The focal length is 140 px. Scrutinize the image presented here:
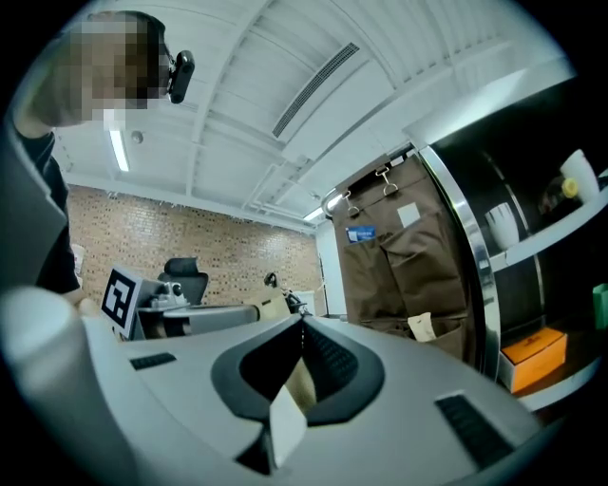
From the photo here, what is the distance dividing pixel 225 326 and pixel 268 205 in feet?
9.98

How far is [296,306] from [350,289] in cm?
182.6

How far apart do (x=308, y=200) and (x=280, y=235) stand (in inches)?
40.56

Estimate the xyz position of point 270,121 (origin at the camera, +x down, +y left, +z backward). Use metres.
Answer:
(-1.609, 0.461, -1.567)

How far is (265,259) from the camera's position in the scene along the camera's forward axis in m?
2.90

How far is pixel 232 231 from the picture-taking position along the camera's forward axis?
104.31 inches

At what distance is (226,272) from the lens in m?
2.33

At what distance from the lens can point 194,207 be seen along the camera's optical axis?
7.493 ft

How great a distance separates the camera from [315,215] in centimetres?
330.2

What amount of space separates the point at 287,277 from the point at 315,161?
234.7cm

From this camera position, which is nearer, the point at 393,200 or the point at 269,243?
the point at 393,200

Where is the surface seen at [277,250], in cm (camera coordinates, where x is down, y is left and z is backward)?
(18.5, 59.9, -316.2)

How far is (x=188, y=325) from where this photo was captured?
111mm

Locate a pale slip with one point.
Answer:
(287, 420)

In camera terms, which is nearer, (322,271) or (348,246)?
(348,246)

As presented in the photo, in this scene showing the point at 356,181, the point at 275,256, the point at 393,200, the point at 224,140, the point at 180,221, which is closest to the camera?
the point at 393,200

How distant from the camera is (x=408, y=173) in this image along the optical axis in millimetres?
256

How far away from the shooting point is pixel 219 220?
2.55 m
